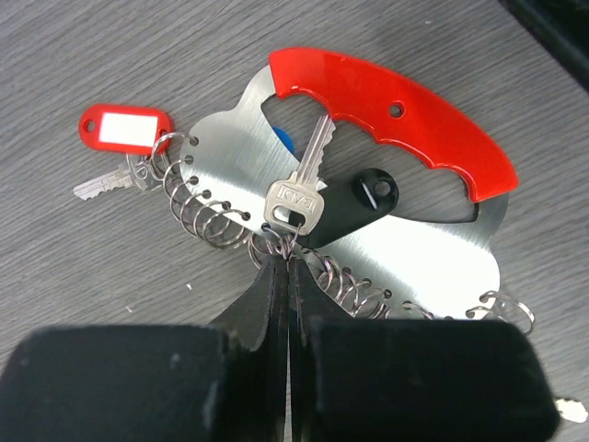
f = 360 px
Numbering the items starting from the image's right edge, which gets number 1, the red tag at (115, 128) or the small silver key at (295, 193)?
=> the small silver key
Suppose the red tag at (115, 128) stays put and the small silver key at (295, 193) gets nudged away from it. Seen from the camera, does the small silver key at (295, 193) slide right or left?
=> right
